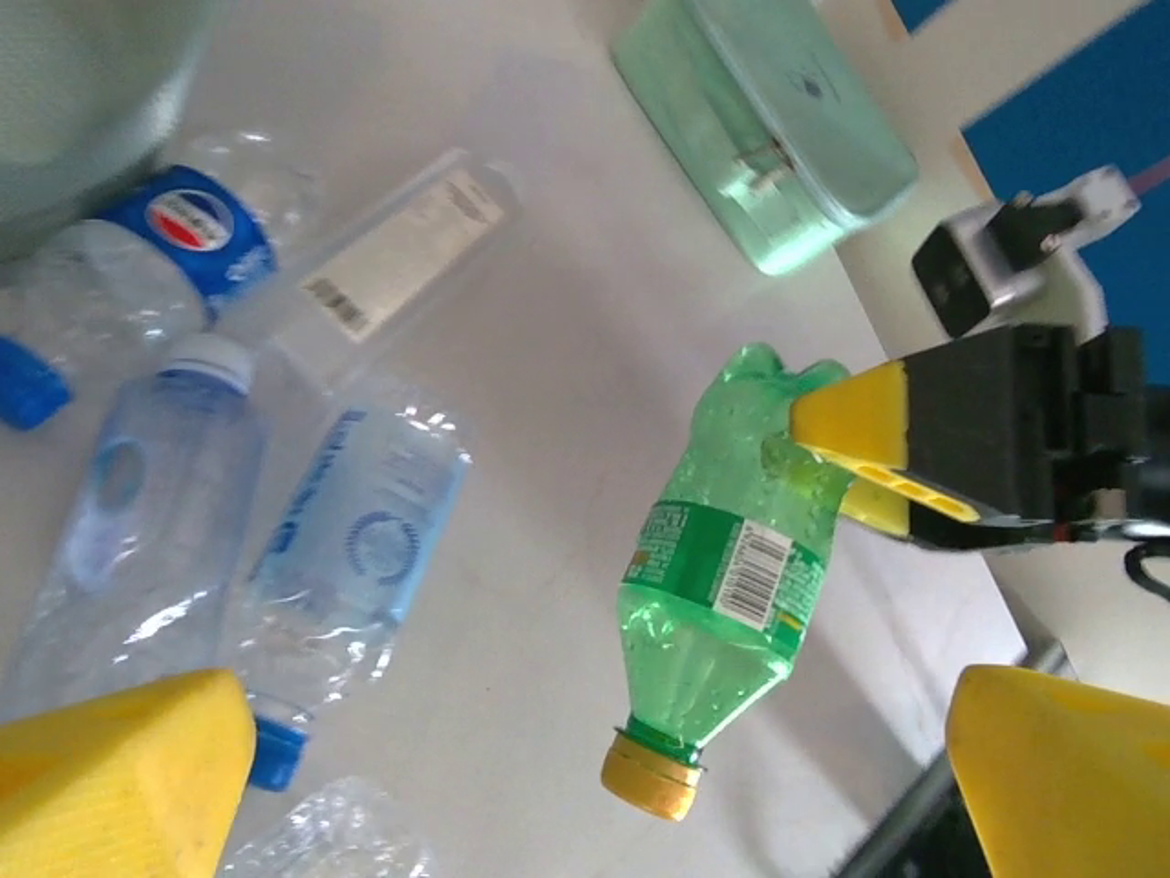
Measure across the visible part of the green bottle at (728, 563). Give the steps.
True span ≈ 15.0 cm
Edges: (643, 808), (795, 375)
Apparent span = √((795 − 643)² + (808 − 375)²) = 459 px
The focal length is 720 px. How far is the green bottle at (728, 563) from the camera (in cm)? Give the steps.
Distance from the camera = focal length × true span / apparent span = 720 × 15.0 / 459 = 23.5 cm
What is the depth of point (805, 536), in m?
0.233
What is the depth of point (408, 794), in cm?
29.7
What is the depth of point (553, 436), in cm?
41.4
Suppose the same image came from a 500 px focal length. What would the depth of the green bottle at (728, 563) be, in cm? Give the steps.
Distance from the camera = focal length × true span / apparent span = 500 × 15.0 / 459 = 16.3 cm
